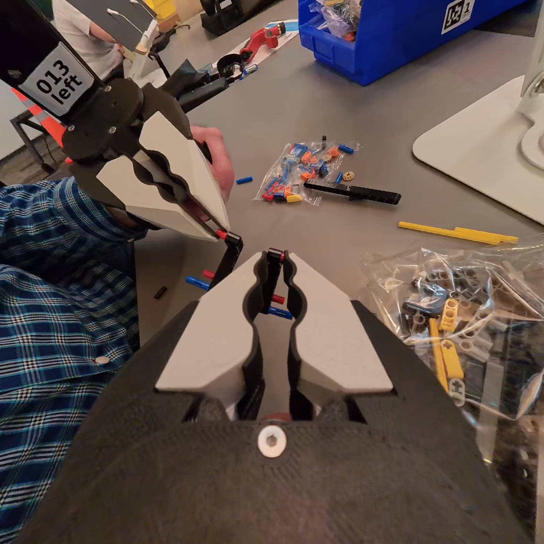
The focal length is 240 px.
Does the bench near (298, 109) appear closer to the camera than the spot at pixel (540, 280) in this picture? no
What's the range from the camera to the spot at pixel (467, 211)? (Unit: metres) ~0.204 m
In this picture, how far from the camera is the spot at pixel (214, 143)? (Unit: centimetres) ~19.9 cm
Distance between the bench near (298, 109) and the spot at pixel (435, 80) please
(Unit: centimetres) ~18.8 cm
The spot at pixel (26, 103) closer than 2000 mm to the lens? no
